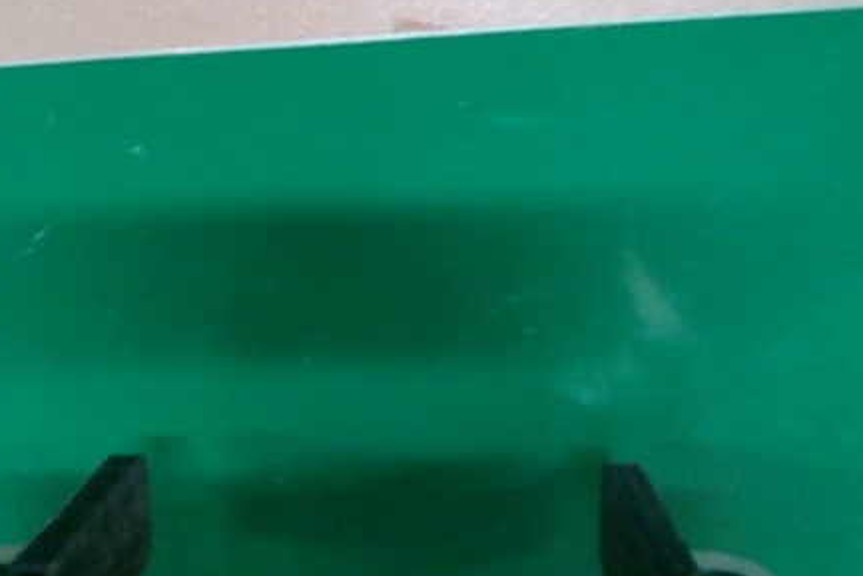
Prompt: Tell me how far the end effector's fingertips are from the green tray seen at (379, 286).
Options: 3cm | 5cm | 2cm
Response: 5cm

